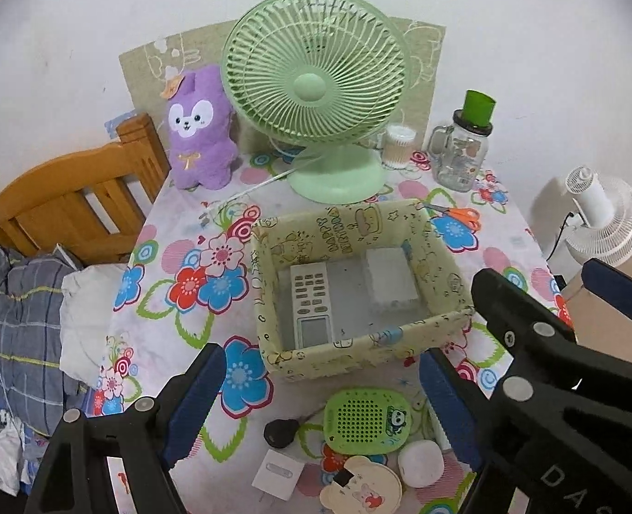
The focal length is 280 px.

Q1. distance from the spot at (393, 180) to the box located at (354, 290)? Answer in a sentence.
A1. It's about 0.246 metres.

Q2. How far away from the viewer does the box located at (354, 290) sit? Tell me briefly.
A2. 0.345 metres, roughly.

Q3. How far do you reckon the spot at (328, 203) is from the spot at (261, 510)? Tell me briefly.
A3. About 0.433 metres.

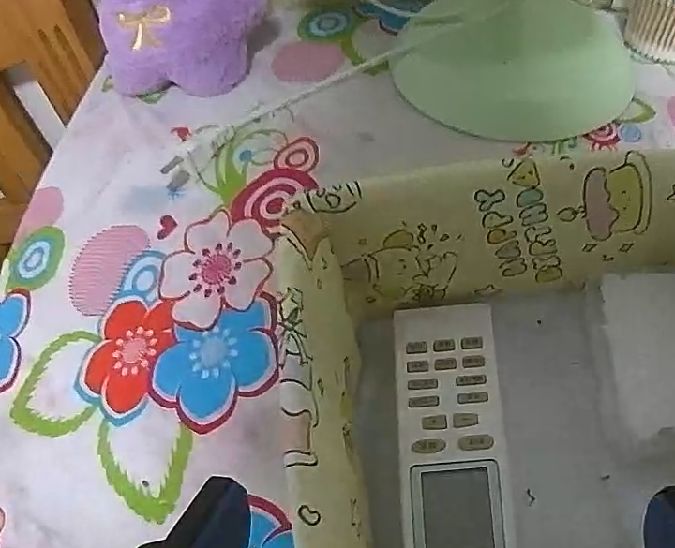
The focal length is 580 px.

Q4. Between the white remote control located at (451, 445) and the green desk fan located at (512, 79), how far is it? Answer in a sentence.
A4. I get 0.242 metres.

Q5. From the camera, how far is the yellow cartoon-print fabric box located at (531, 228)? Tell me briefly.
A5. Maybe 0.224 metres.

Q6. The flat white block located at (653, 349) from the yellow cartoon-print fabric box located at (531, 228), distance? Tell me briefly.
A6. Looks like 0.075 metres.

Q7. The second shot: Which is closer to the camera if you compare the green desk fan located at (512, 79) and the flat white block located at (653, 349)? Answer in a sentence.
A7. The flat white block sits closer.

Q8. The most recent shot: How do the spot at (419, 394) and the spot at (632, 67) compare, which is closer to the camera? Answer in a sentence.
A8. That's the spot at (419, 394).

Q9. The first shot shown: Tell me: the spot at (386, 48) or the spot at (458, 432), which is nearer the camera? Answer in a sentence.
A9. Pretty sure it's the spot at (458, 432).

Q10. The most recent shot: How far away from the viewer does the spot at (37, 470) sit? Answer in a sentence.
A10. I'd say 0.275 metres.

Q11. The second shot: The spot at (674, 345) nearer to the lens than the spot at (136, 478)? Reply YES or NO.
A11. YES

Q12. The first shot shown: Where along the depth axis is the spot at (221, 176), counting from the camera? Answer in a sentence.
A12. It's about 0.473 metres away.

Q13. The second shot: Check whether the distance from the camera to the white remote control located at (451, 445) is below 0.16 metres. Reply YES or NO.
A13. NO

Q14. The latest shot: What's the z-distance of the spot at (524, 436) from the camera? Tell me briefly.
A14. 0.237 metres from the camera.

